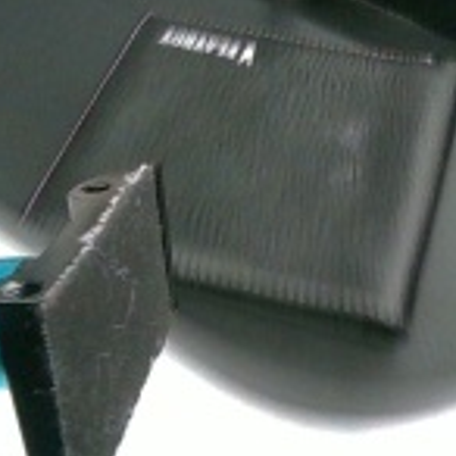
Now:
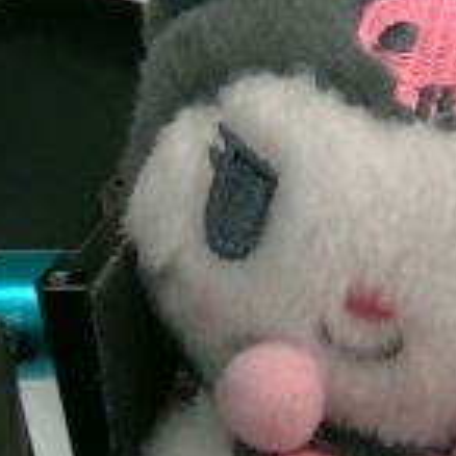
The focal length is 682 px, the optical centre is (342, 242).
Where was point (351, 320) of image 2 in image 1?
out of view
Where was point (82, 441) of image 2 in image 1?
on the gripper
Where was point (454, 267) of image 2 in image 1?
out of view
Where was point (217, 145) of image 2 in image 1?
out of view
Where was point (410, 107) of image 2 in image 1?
out of view
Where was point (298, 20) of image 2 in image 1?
out of view
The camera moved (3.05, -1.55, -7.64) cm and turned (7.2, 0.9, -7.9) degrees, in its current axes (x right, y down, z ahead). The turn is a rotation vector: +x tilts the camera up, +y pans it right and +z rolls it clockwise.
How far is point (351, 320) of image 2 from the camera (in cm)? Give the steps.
Match in image 1: out of view, so can't triangulate
Depth ≈ 7.6 cm
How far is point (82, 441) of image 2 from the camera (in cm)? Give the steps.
Match in image 1: it moves with the camera, so can't triangulate
Depth ≈ 8.2 cm
